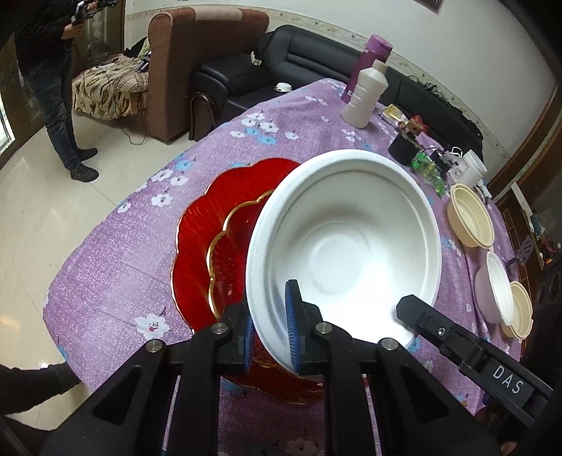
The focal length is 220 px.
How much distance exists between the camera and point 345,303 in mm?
140

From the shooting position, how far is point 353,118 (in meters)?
0.39

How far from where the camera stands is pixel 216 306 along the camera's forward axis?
0.449 feet

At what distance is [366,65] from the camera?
37.8cm

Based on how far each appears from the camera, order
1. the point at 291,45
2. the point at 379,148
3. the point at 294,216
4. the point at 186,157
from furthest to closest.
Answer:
the point at 291,45 → the point at 379,148 → the point at 186,157 → the point at 294,216

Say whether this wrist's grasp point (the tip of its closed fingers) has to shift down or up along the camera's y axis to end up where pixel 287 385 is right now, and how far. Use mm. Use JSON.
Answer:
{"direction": "down", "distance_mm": 60}

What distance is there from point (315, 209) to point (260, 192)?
0.243 feet

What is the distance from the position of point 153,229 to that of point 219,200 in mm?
69

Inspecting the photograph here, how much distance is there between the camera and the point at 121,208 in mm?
179

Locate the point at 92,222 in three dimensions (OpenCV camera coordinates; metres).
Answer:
(-0.987, -0.045, 0.903)

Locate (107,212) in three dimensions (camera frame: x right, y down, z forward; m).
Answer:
(-0.911, -0.098, 0.957)

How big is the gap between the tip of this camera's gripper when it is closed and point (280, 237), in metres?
0.04

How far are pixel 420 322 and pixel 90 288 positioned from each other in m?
0.24

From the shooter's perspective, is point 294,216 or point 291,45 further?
point 291,45

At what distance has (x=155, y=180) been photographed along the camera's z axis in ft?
0.68

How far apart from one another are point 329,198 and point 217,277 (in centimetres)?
9.3

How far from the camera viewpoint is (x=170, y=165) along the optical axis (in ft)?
0.74

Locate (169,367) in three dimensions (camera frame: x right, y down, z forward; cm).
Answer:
(-3.7, 5.0, 6.2)

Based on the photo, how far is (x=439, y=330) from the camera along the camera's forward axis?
0.09 m

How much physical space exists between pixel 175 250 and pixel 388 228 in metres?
0.17

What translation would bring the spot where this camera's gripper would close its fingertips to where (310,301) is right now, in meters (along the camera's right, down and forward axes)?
(0.026, 0.012, 0.006)

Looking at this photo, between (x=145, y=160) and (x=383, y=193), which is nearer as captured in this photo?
(x=383, y=193)

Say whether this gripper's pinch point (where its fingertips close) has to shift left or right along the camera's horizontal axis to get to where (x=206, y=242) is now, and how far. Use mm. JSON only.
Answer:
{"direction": "left", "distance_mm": 47}

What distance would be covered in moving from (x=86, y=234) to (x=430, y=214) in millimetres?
1330

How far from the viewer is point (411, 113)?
106.7 cm

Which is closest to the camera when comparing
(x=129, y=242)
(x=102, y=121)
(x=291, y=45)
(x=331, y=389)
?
(x=331, y=389)

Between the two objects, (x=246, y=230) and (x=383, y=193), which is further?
(x=246, y=230)
